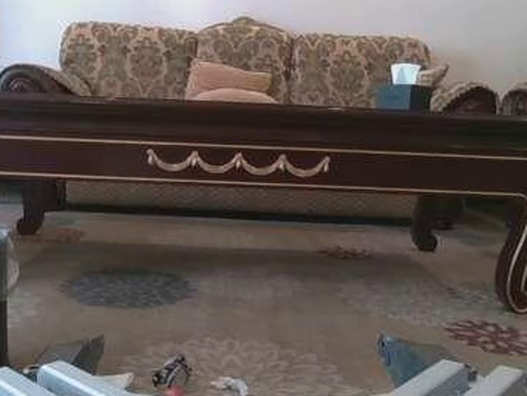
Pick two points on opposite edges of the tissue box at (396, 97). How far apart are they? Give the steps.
True span ≈ 16.4 cm
Endpoints: (375, 97), (430, 97)
Span in pixels = 430 - 375 = 55 px
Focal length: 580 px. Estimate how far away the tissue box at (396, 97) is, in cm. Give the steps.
Distance from the camera = focal length * true span / span in pixels = 580 * 16.4 / 55 = 172.9 cm
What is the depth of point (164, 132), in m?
1.425
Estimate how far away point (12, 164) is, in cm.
144.6
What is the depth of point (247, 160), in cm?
144.2
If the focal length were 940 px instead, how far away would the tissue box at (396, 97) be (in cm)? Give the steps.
Distance from the camera = focal length * true span / span in pixels = 940 * 16.4 / 55 = 280.3 cm
